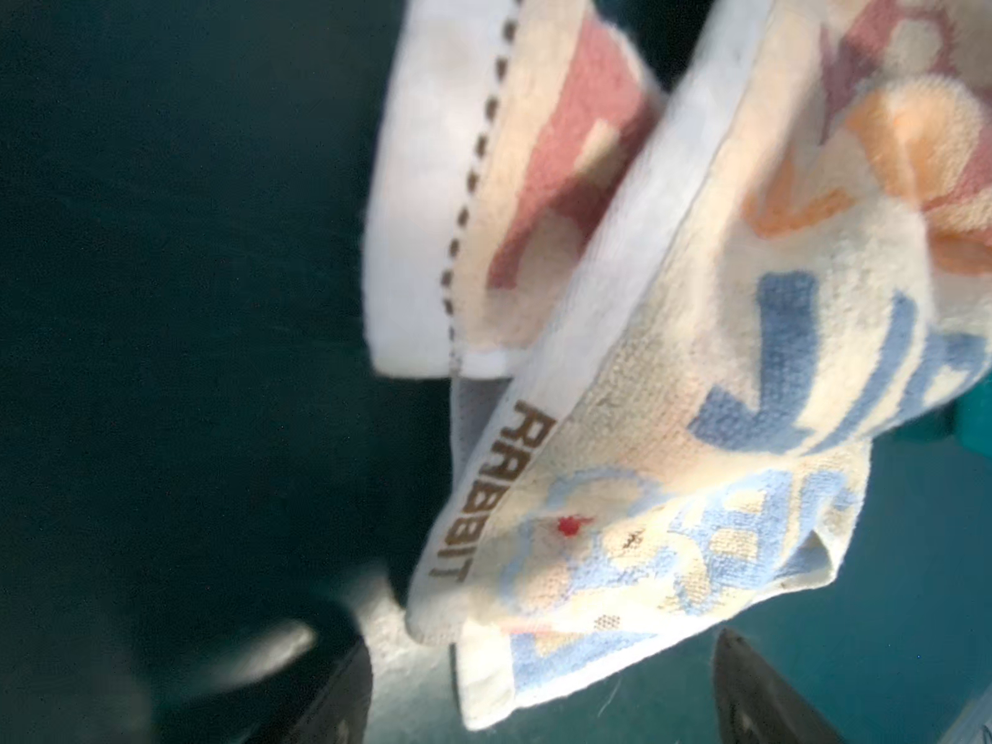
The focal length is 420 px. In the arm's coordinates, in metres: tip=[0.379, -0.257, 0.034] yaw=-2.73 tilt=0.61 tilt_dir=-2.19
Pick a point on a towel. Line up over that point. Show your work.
Towel: at (524, 99)
Going straight down, the gripper lands at: (520, 603)
Offset right in the image ≈ -0.006 m
Offset up in the image ≈ 0.099 m
Image right, in the arm's axes = (cos(yaw), sin(yaw)) = (cos(-2.73), sin(-2.73)) = (-0.916, -0.400)
Image up, in the arm's axes = (-sin(yaw), cos(yaw)) = (0.400, -0.916)
Move = offset right · image right + offset up · image up = -0.006 · (-0.916, -0.400) + 0.099 · (0.400, -0.916) = (0.045, -0.088) m
Target = tip + move = (0.379, -0.257) + (0.045, -0.088) = (0.424, -0.345) m
Length of the move = √(0.045² + (-0.088)²) = 0.099 m
Lined up before the move (within 0.02 m)? 0.099 ≥ 0.02, so no
